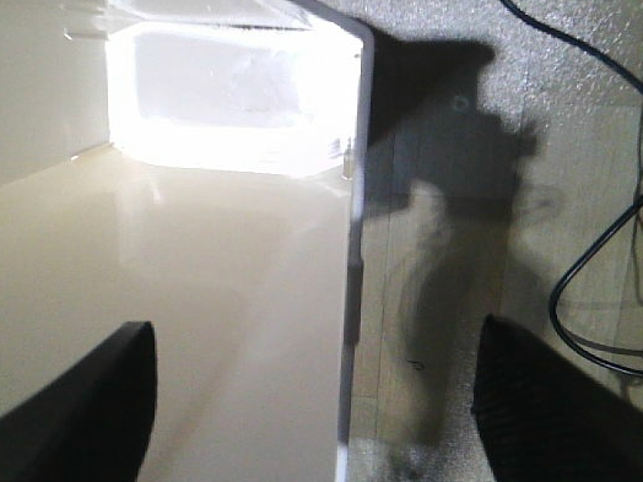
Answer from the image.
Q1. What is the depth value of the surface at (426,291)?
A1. 692 millimetres

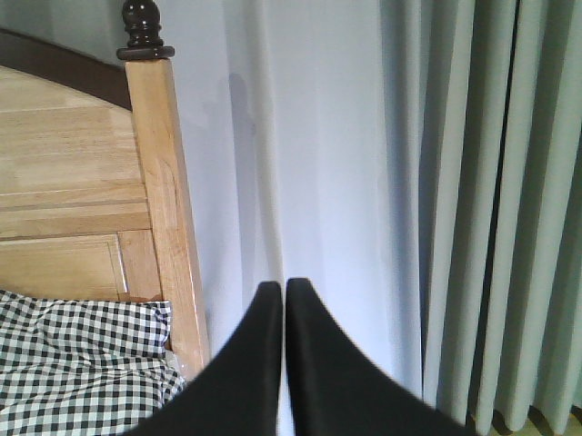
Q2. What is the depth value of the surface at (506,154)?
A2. 968 millimetres

